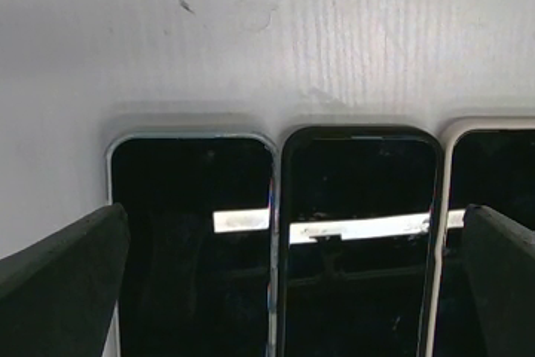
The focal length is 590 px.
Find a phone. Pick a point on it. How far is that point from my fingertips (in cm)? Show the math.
Where the fingertips would meet: pixel (294, 219), depth ≈ 14.9 cm
Phone: pixel (358, 186), depth ≈ 26.7 cm
Forward = object depth - fingertip depth = 26.7 - 14.9 = 11.8 cm
Right of the fingertips ≈ 2.8 cm
Down from the fingertips ≈ -0.1 cm
Distance = √(forward² + right² + down²) = √(11.8² + 2.8² + (-0.1)²) = 12.1 cm
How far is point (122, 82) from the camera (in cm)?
24.7
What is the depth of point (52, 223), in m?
0.256
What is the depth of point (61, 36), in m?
0.238
